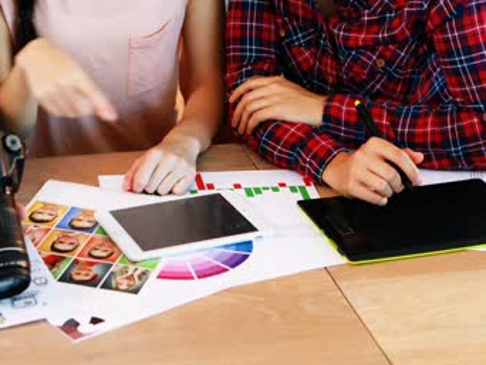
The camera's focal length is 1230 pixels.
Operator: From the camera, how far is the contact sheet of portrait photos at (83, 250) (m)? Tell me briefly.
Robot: Close to 1.38 m.
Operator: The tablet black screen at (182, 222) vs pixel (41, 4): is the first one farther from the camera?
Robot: no
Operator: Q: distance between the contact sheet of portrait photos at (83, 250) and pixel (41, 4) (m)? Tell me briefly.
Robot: 0.47 m or so.
